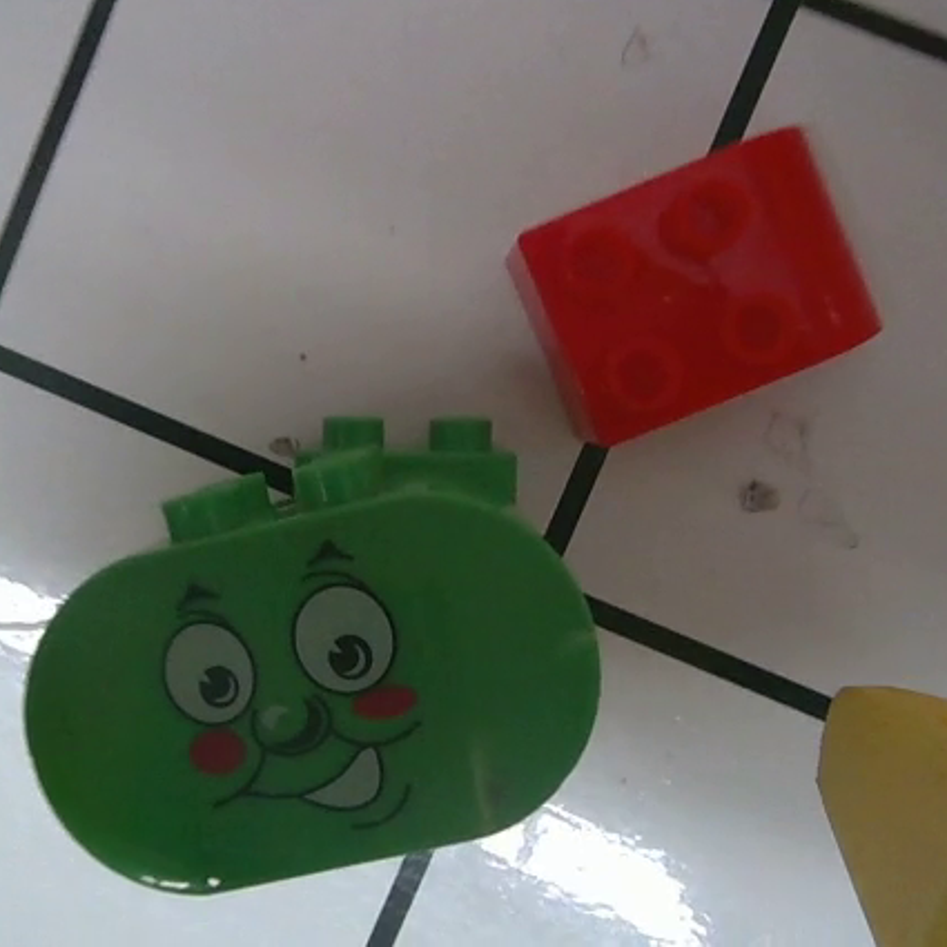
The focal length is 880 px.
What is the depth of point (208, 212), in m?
0.14
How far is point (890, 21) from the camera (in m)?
0.13
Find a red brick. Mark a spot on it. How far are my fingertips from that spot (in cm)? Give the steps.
Where the fingertips would meet: at (386, 746), depth ≈ 9.3 cm
Red brick: at (696, 313), depth ≈ 11.7 cm
Forward = object depth − fingertip depth = 11.7 − 9.3 = 2.4 cm
Right of the fingertips ≈ 4.2 cm
Down from the fingertips ≈ -4.9 cm
Straight-line distance = √(forward² + right² + down²) = √(2.4² + 4.2² + (-4.9)²) = 6.9 cm
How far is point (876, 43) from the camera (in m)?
0.13
